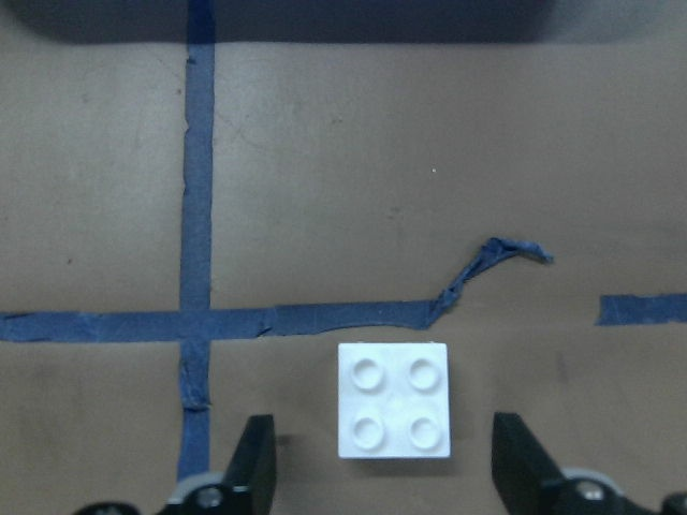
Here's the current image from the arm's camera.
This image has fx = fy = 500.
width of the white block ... 1.2 in.
